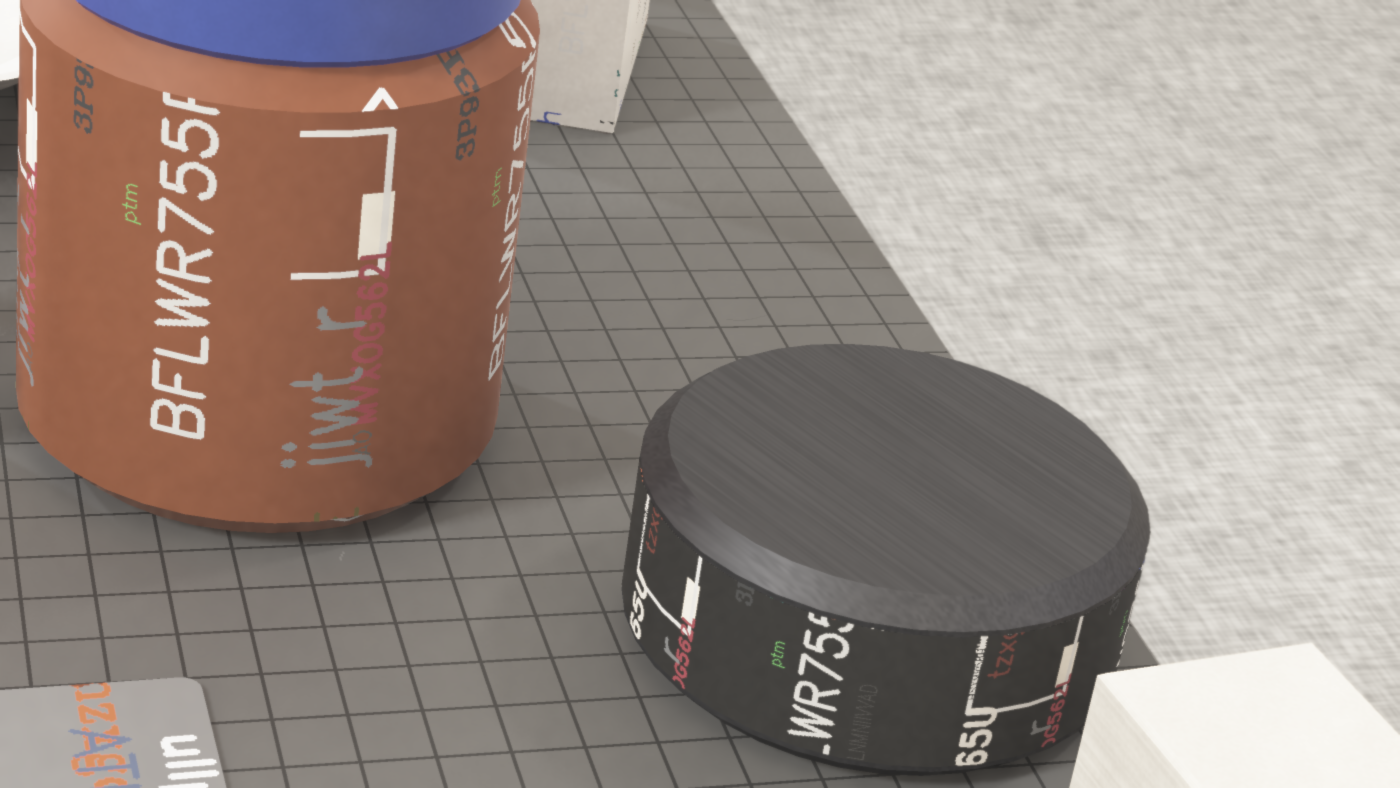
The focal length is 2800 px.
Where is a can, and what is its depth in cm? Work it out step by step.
Position in the image: (882, 558)
Endpoints: (630, 521), (1134, 598)
Apparent size = √((1134 − 630)² + (598 − 521)²) = 510 px
Real size ≈ 8.2 cm
Distance = focal length × real size ÷ apparent size = 2800 × 8.2 ÷ 510 = 45.0 cm
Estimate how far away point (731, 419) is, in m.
0.465
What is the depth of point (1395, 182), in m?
2.752
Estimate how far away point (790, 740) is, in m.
0.440
